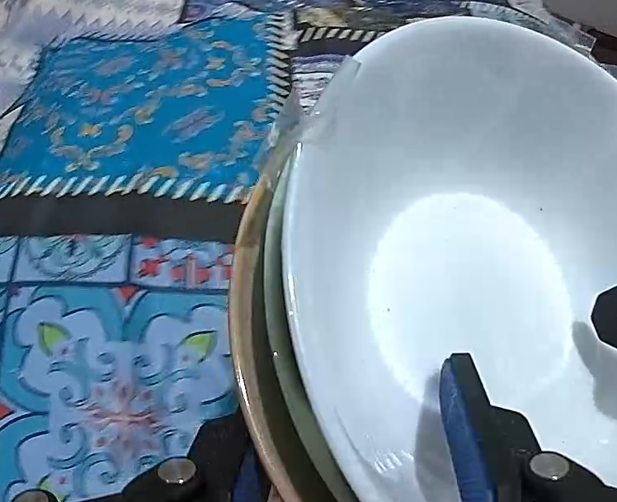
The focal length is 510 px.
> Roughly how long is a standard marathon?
About 42 kilometres
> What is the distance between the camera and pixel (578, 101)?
approximately 13.4 centimeters
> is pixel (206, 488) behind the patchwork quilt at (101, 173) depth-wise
no
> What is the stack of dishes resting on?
A colourful patterned cloth
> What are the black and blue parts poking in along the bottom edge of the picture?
Gripper fingers
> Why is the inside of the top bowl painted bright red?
The inside of the top bowl is actually white, not red.
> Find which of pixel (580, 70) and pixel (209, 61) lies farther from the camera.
pixel (209, 61)
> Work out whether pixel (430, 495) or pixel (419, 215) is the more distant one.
pixel (419, 215)
